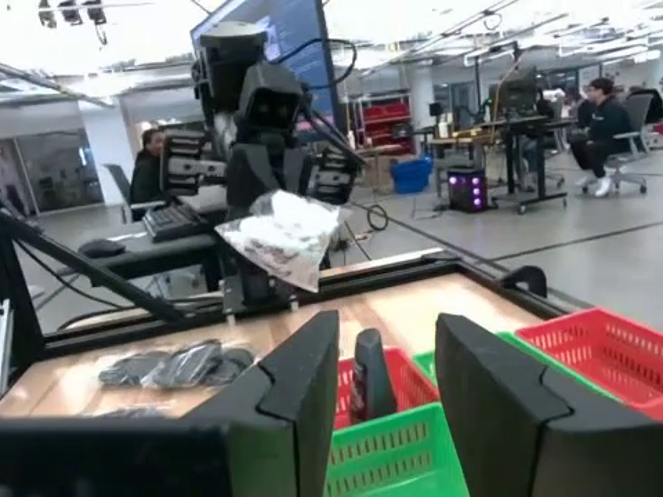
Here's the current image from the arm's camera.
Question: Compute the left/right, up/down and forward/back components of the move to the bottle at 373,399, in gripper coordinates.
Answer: Right by 0.013 m / down by 0.192 m / forward by 0.210 m

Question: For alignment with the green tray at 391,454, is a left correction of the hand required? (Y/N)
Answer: N

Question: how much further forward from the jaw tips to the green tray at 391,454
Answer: 0.181 m

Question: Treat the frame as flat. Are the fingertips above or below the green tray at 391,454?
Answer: Above

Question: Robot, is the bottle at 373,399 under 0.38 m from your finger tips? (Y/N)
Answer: Y

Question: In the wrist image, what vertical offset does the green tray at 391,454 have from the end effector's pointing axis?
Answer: Down by 0.224 m

